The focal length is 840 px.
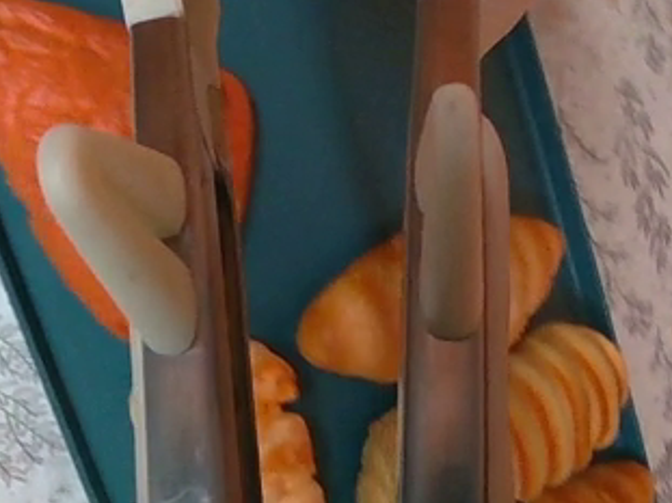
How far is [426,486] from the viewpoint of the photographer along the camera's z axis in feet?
0.260

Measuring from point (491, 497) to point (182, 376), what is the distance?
1.24 inches

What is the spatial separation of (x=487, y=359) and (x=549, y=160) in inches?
14.23

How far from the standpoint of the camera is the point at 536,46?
43.5 cm

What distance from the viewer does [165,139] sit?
0.297 feet

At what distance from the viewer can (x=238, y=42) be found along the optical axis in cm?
34.5

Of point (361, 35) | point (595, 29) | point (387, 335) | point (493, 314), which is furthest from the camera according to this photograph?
point (595, 29)

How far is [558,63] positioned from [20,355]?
0.301m

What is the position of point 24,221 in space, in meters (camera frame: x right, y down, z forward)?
(-0.113, -0.011, 0.301)

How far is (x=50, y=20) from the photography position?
279 mm

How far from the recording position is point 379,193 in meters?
0.379

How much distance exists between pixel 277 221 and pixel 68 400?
11.0 cm

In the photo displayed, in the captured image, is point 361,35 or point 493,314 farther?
point 361,35

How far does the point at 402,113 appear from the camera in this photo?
1.269ft

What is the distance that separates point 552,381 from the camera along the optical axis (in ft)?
1.231

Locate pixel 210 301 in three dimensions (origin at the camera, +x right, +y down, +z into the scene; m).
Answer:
(-0.012, 0.005, 0.083)

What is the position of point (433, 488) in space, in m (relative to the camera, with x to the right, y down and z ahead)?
(0.009, 0.022, 0.079)

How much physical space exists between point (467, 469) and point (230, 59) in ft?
0.942

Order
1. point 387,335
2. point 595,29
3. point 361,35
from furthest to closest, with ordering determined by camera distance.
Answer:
1. point 595,29
2. point 361,35
3. point 387,335

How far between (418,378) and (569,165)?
1.204 ft

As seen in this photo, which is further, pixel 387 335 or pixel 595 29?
pixel 595 29

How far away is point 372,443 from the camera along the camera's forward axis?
1.173ft

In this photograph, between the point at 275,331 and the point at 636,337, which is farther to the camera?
the point at 636,337
